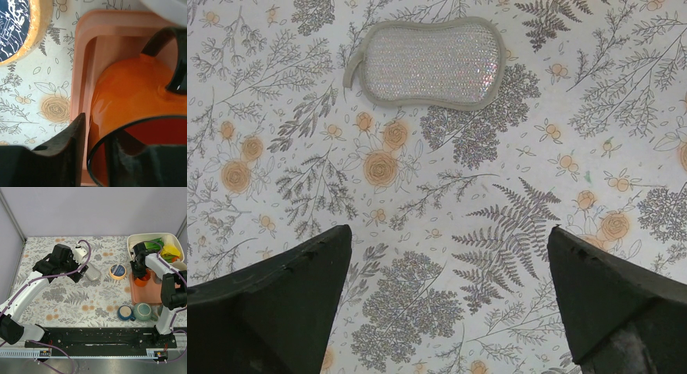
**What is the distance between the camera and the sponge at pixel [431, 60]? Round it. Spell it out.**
thirty-four centimetres

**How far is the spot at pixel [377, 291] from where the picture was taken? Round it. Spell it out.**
thirty-nine centimetres

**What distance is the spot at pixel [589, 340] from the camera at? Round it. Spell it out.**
ten centimetres

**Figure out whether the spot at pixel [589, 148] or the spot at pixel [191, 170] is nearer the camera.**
the spot at pixel [589, 148]

